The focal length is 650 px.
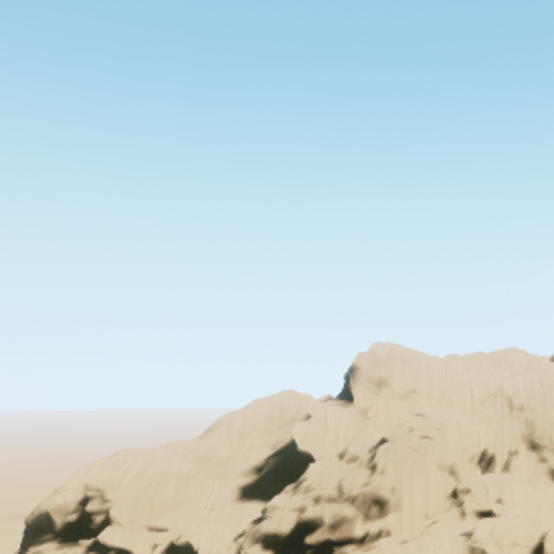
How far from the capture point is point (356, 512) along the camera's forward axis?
173 feet

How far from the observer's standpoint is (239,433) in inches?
3129

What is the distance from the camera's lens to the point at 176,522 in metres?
64.8

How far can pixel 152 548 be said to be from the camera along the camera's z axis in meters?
63.6

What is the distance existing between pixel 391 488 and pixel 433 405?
14.9m

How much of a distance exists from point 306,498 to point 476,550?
17119 millimetres

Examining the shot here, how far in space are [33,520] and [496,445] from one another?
48592mm

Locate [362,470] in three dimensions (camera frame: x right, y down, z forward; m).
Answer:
(7.83, 17.70, 55.96)

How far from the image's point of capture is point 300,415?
3139 inches

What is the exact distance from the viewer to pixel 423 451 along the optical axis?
2172 inches

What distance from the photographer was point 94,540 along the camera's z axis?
219 feet

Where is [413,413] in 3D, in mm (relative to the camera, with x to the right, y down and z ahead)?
(14346, 14764, 64787)

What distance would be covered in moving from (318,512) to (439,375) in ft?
73.6

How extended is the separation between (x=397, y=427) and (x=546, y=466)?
49.8 ft

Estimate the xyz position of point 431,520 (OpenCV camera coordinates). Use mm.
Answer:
(13491, 21706, 53142)

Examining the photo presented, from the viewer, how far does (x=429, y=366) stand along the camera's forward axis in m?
70.1

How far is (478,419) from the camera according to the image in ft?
195

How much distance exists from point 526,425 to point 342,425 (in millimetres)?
19124
